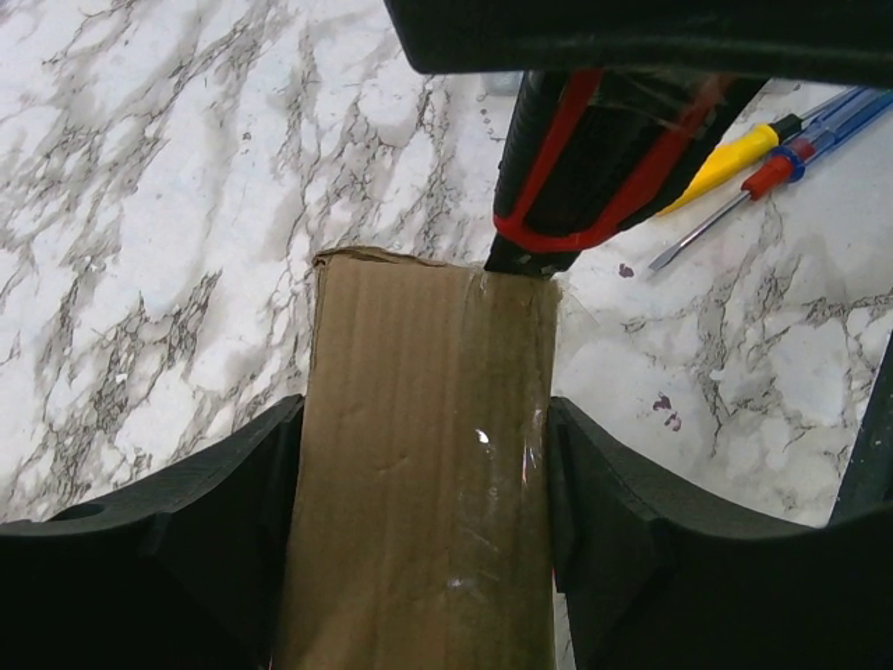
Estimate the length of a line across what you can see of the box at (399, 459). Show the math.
True size: about 5.6 cm
Edges: (300, 458), (542, 461)
Size in pixels = sqrt((542 - 300)^2 + (461 - 458)^2) = 242 px
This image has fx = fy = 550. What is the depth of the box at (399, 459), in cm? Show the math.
Distance = focal length * true size / size in pixels = 550 * 5.6 / 242 = 12.7 cm
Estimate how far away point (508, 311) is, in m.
0.136
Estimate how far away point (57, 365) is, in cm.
35.7
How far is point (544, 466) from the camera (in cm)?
12.7
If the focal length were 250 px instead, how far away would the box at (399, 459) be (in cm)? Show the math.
Distance = focal length * true size / size in pixels = 250 * 5.6 / 242 = 5.8 cm
